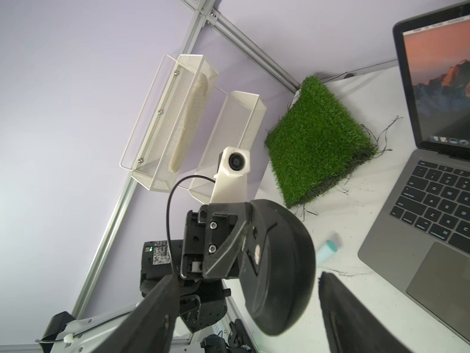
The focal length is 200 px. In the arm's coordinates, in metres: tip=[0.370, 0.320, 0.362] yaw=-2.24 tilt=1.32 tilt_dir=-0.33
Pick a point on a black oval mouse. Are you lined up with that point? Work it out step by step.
Black oval mouse: at (279, 259)
Spot straight below the gripper: (262, 288)
Error right in the image ≈ 0.013 m
Error up in the image ≈ 0.010 m
Image right, in the arm's axes = (cos(yaw), sin(yaw)) = (cos(-2.24), sin(-2.24)) = (-0.620, -0.784)
Image up, in the arm's axes = (-sin(yaw), cos(yaw)) = (0.784, -0.620)
Move = error right · image right + error up · image up = 0.013 · (-0.620, -0.784) + 0.010 · (0.784, -0.620) = (0.000, -0.016) m
Target = tip + move = (0.370, 0.320) + (0.000, -0.016) = (0.370, 0.304) m
Length of the move = √(0.000² + (-0.016)²) = 0.016 m
Lined up (within 0.02 m)? 0.016 < 0.02, so yes
